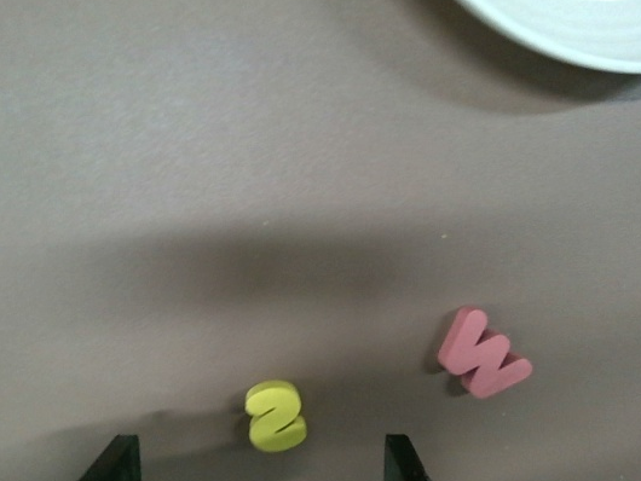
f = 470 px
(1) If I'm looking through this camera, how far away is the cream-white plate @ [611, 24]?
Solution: Roughly 0.15 m.
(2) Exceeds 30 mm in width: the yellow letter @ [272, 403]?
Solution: No.
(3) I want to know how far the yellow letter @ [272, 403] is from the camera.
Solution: The depth is 0.17 m.
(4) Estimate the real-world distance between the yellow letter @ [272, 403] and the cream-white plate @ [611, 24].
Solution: Somewhere around 0.17 m.
